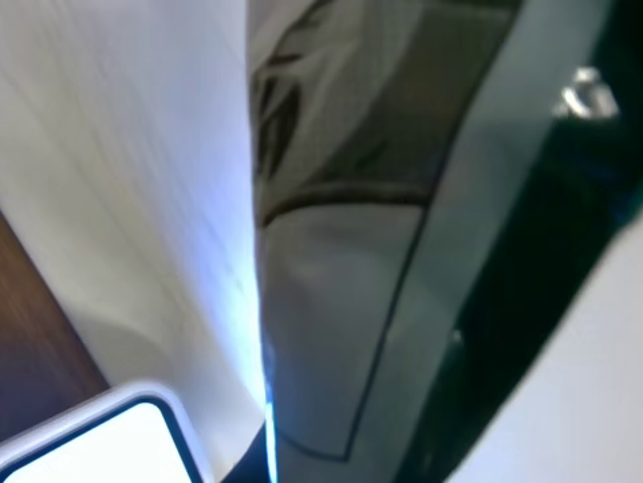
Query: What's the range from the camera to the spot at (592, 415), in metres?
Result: 0.188
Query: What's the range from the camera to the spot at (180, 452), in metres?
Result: 0.236
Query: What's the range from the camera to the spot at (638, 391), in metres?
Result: 0.179
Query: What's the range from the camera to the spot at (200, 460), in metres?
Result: 0.248
